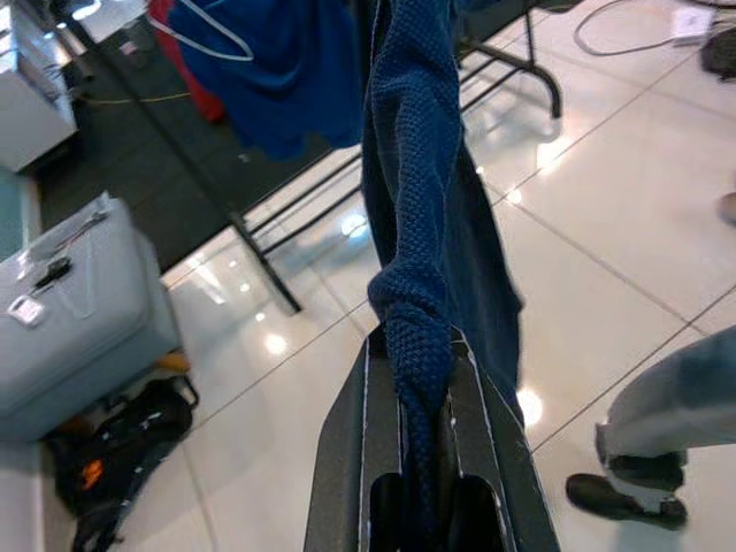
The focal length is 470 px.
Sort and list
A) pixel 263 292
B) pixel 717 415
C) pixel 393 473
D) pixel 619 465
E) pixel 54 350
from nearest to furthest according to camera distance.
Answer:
pixel 393 473 → pixel 717 415 → pixel 619 465 → pixel 54 350 → pixel 263 292

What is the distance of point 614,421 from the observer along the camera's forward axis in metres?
0.585

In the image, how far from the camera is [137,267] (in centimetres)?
114.5

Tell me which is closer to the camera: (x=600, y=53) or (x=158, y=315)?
(x=158, y=315)

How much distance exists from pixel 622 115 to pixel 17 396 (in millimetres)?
1687

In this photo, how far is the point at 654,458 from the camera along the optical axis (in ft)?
1.885

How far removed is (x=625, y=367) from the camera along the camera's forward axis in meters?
0.964

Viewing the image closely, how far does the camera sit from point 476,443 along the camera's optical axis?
0.067 metres

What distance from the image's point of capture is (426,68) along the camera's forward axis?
111 millimetres

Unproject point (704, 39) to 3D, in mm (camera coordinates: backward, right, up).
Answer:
(-1364, 986, 695)

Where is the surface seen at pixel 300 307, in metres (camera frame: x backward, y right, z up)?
(-1.297, -0.199, -0.094)

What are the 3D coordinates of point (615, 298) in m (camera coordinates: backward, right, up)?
(-1.047, 0.555, -0.056)

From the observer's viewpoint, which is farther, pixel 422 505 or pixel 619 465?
pixel 619 465

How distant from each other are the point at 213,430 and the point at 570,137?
127.4cm

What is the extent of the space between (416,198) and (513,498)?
5.6 cm

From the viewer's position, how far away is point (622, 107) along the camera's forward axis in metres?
1.325

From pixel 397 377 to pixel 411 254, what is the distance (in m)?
0.024

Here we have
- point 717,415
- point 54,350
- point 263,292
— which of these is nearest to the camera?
point 717,415

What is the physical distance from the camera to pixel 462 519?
0.065m

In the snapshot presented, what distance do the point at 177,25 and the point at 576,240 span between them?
3.527 ft

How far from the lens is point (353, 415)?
0.072m

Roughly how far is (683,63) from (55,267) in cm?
180.5
